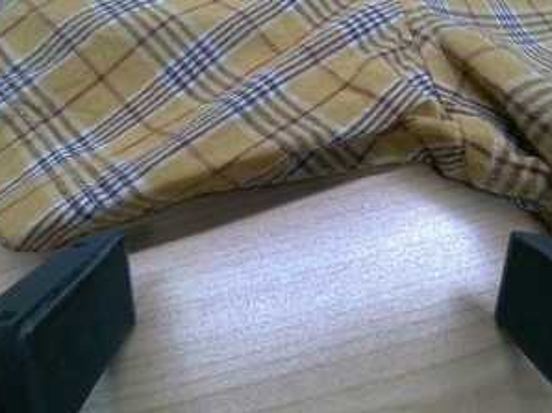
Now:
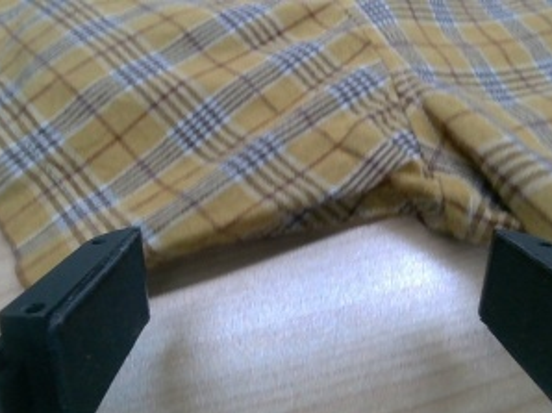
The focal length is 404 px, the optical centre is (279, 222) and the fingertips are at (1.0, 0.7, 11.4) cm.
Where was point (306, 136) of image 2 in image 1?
[311, 74]
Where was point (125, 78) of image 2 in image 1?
[108, 12]
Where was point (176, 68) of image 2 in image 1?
[166, 2]
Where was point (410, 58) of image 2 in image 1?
out of view
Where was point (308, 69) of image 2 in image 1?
[313, 5]
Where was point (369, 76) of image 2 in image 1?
[380, 13]
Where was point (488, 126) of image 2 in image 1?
[514, 62]
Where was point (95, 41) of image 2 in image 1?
out of view
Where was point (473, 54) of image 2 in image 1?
out of view
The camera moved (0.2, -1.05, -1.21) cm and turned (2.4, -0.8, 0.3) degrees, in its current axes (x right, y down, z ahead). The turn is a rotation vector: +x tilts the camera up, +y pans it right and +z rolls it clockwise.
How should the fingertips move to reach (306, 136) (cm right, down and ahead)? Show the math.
Match in image 1: (311, 74)
Lens distortion: small
Without the rotation = (311, 74) rotated by (-2.4, 0.8, -0.3) degrees = (315, 93)
Shift in y = 93 - 136 = -43 px
Pixels from centre = 93 - 222 = -129 px
Depth = (focal length · move down - pixels from centre · move ahead) / shift = (404 · (-1.05) - (-129) · (-1.21)) / (-43) = (-424.2 - 156.09) / (-43) = -580.29 / (-43) = 13.5 cm
Right of the camera = (x - centre x) · depth / focal length = (306 - 279) · 13.5 / 404 = 0.9 cm
Down from the camera = (y - centre y) · depth / focal length = (136 - 222) · 13.5 / 404 = -2.9 cm
Offset = (right, down, depth) - fingertips = (0.9, -2.9, 13.5) - (1.0, 0.7, 11.4) = (-0.1, -3.6, 2.1) cm
If I closed now, would that point be between the fingertips? no
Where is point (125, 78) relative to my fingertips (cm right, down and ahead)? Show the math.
Match in image 1: (108, 12)
Lens distortion: small
Without the rotation = (108, 12) rotated by (-2.4, 0.8, -0.3) degrees = (117, 35)
Shift in y = 35 - 78 = -43 px
Pixels from centre = 35 - 222 = -187 px
Depth = (focal length · move down - pixels from centre · move ahead) / shift = (404 · (-1.05) - (-187) · (-1.21)) / (-43) = (-424.2 - 226.27) / (-43) = -650.47 / (-43) = 15.1 cm
Right of the camera = (x - centre x) · depth / focal length = (125 - 279) · 15.1 / 404 = -5.8 cm
Down from the camera = (y - centre y) · depth / focal length = (78 - 222) · 15.1 / 404 = -5.4 cm
Offset = (right, down, depth) - fingertips = (-5.8, -5.4, 15.1) - (1.0, 0.7, 11.4) = (-6.8, -6.1, 3.7) cm
If I closed now, would that point be between the fingertips? no
